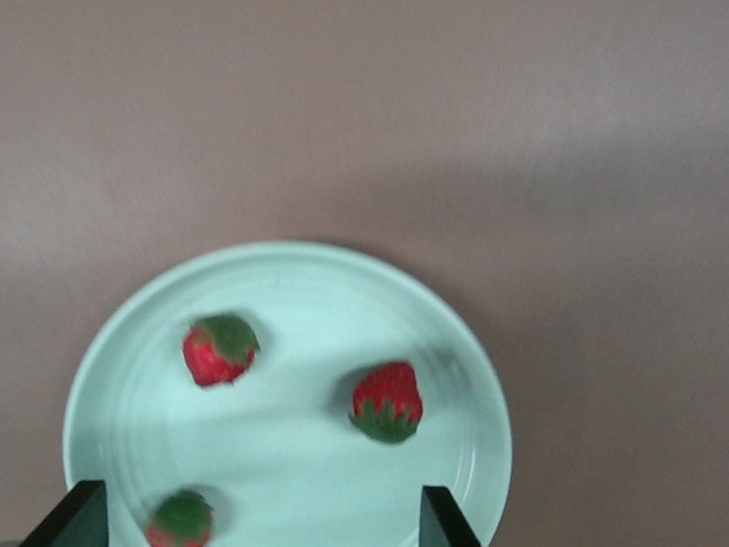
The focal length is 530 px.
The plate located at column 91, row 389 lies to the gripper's left.
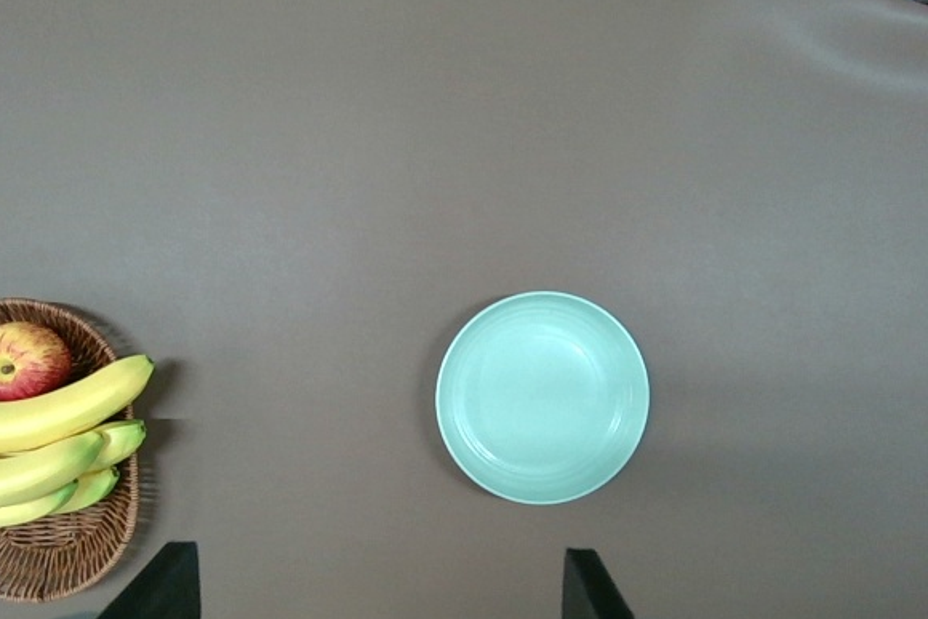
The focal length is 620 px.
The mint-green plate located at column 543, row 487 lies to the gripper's right.
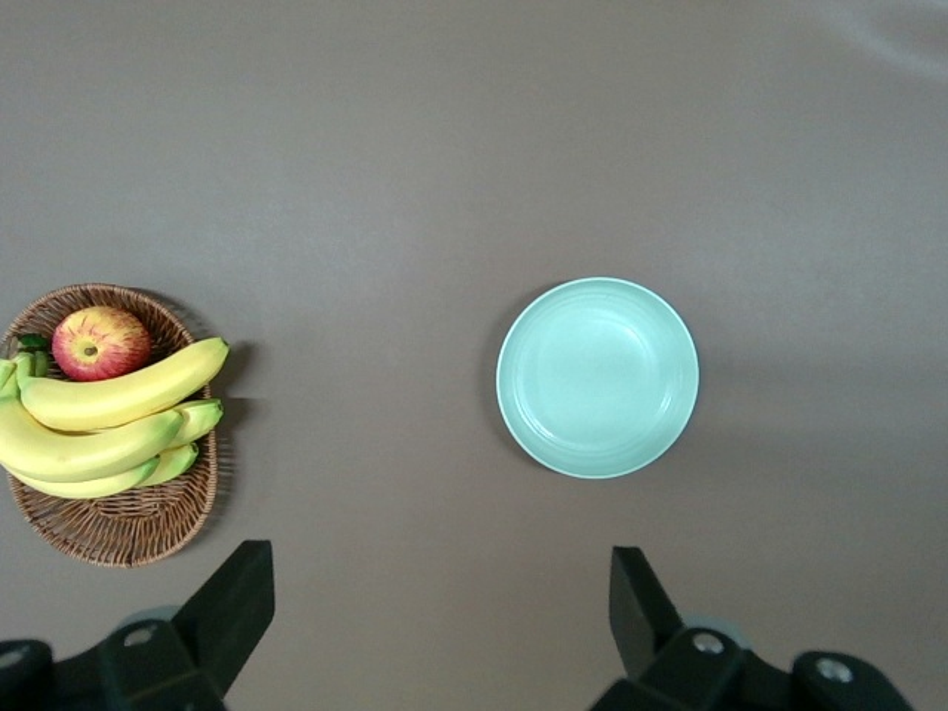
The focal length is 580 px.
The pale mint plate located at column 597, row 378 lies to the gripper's right.
